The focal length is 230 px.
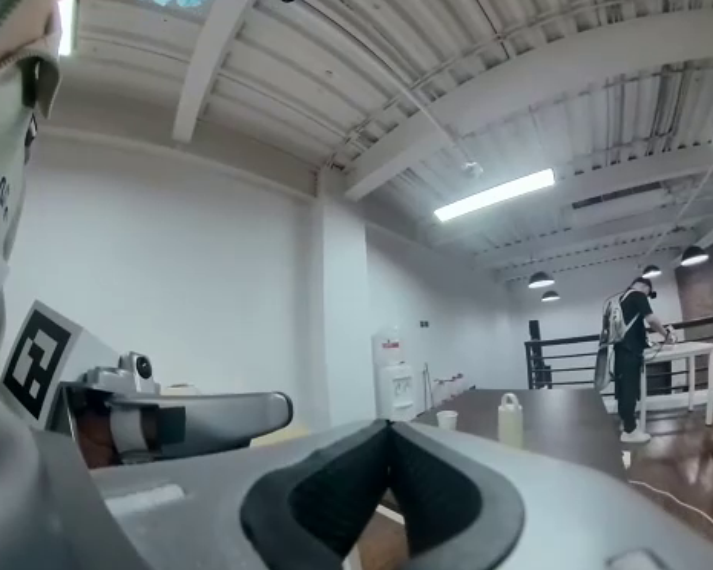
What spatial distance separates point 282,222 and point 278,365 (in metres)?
1.243

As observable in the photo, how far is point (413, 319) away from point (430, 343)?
493mm

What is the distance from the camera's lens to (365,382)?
1948 mm

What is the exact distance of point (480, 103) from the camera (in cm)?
121.0

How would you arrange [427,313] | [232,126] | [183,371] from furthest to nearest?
[427,313] → [232,126] → [183,371]

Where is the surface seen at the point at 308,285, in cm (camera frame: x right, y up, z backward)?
(-43.3, -0.4, -211.1)

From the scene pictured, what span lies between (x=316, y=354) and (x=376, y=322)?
0.856m

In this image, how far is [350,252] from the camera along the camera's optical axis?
2.179 m

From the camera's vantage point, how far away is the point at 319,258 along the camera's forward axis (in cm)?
203.0

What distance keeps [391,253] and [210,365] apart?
2295mm

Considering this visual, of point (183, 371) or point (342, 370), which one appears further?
point (342, 370)

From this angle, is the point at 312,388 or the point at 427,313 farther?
the point at 427,313

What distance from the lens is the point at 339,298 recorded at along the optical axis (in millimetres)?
1985

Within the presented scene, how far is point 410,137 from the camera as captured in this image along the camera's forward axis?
1.653m

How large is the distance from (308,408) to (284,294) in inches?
39.13

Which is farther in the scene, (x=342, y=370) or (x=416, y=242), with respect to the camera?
(x=416, y=242)

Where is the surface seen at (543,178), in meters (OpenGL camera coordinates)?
(1.475, 0.918, -1.451)

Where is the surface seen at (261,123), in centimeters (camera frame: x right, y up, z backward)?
(-83.7, 138.6, -176.5)

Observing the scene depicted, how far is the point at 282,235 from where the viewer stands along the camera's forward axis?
6.757 feet

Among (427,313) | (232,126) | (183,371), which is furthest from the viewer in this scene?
(427,313)

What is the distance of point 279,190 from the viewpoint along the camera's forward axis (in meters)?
2.126

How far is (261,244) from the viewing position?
75.53 inches

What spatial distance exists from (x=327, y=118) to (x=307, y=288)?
1480mm
